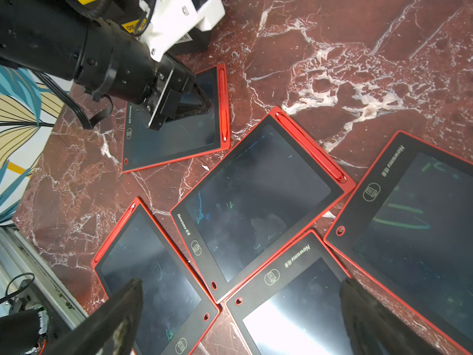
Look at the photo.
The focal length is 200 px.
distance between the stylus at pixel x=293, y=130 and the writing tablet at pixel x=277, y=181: 6.8 centimetres
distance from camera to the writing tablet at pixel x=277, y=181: 26.2 centimetres
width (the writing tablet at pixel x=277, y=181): 14.1 centimetres
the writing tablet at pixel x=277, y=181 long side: 22.4 centimetres
